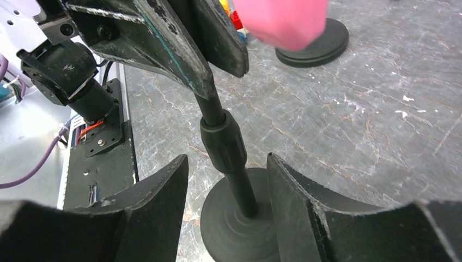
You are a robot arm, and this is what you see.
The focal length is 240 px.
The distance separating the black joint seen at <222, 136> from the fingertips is 2.3 centimetres.
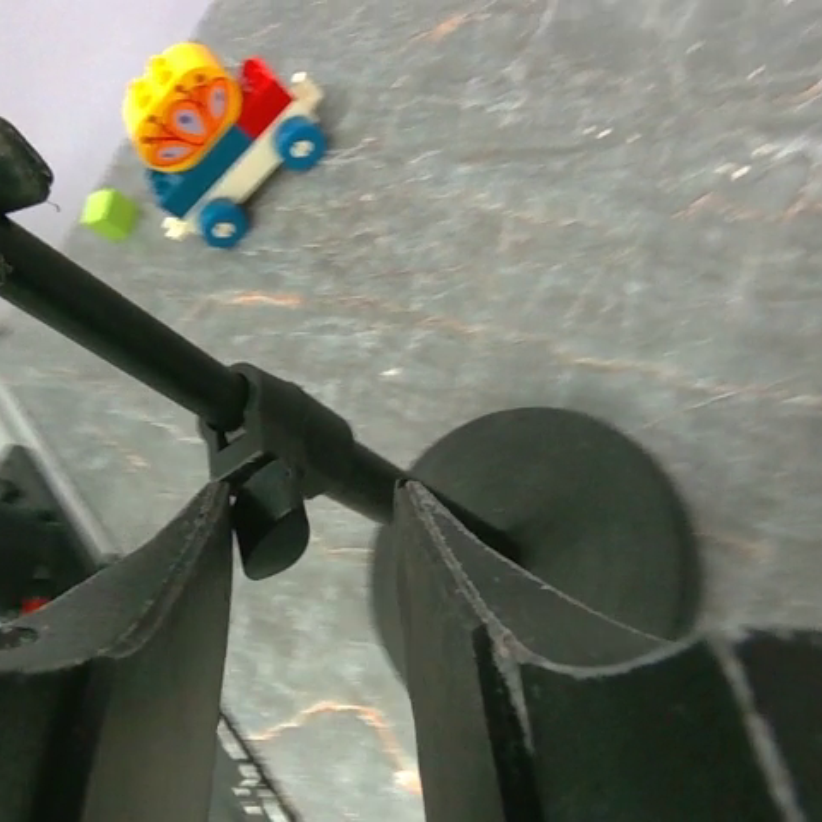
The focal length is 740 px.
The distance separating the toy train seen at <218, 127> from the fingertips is 30.4 centimetres.
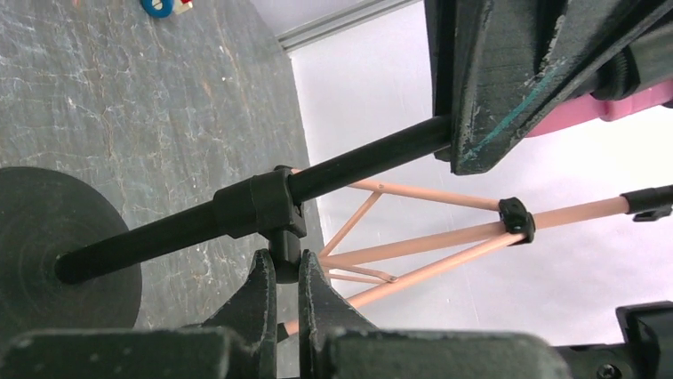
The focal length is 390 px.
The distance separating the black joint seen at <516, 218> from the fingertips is 37.6 centimetres.
